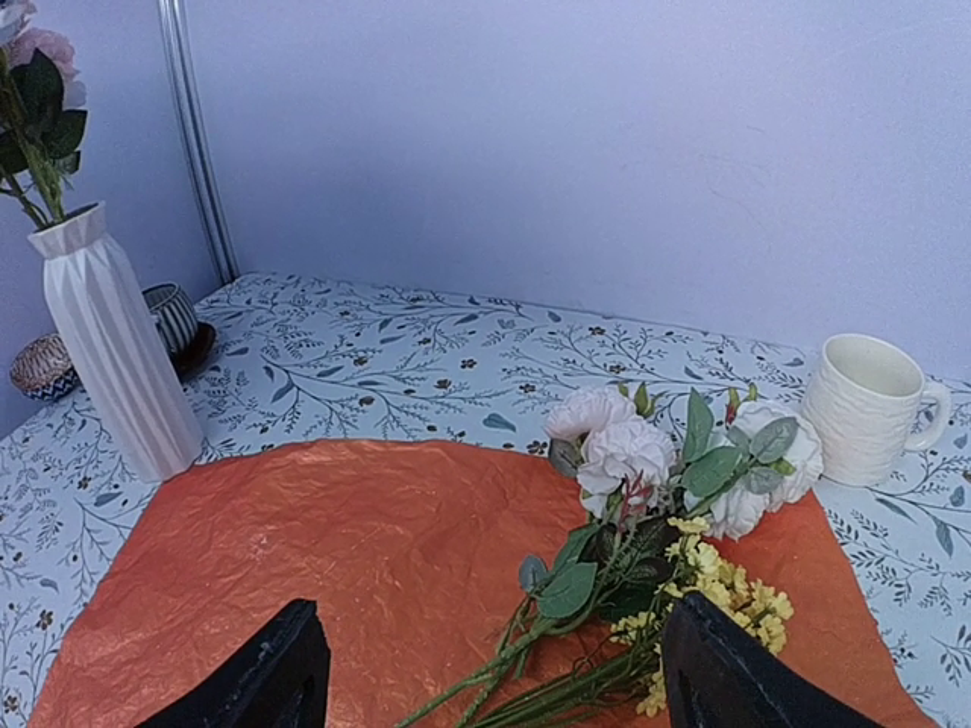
In the photo, is the vase further right or further left than the orange paper at (405, 539)?
[a] left
[b] right
-> a
Vertical direction only, in the image: which way is the vase from the orange paper at (405, 539), up or down?
[a] up
[b] down
-> a
